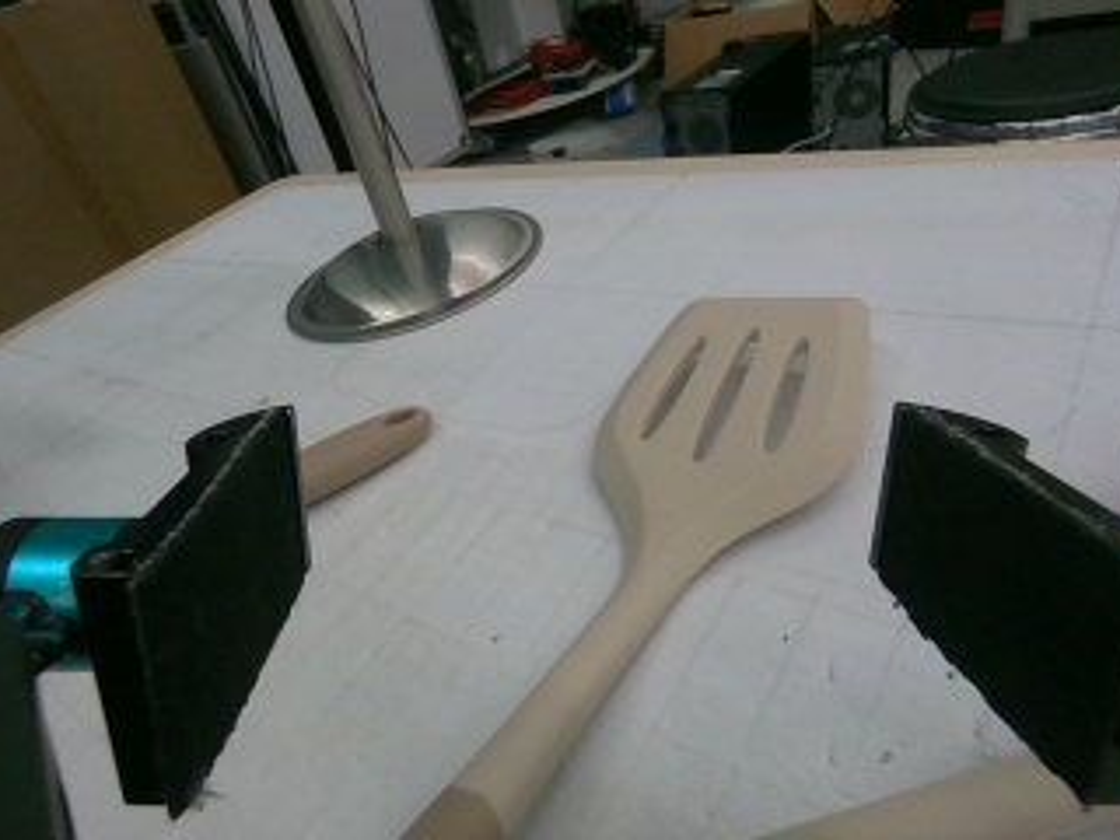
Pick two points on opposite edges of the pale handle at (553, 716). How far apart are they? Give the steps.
Actual size ≈ 1.3 cm
Edge pixels: (528, 695), (576, 736)
Size in the image = √((576 - 528)² + (736 - 695)²) = 63 px
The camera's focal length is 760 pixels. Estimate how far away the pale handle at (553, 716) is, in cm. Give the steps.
Depth = focal length × actual size / size in the image = 760 × 1.3 / 63 = 15.7 cm
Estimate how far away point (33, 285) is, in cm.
177.2
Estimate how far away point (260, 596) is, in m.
0.088
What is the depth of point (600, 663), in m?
0.172
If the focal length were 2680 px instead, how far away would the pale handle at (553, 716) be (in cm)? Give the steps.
Depth = focal length × actual size / size in the image = 2680 × 1.3 / 63 = 55.3 cm
